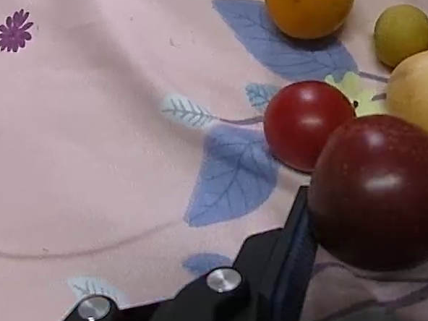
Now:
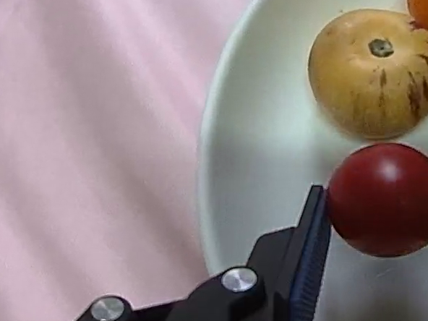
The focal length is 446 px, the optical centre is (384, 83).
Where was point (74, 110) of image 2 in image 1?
out of view
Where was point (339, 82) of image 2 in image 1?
out of view
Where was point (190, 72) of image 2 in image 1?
out of view
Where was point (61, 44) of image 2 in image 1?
out of view
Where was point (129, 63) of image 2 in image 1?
out of view
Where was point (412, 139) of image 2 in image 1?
out of view
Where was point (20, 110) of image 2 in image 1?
out of view
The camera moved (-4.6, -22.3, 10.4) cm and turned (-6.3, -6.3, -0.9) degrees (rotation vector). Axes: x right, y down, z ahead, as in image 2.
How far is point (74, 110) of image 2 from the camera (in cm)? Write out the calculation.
Match in image 1: out of view, so can't triangulate
Depth ≈ 15.8 cm
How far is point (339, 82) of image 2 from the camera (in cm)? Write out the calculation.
Match in image 1: out of view, so can't triangulate
Depth ≈ 14.2 cm
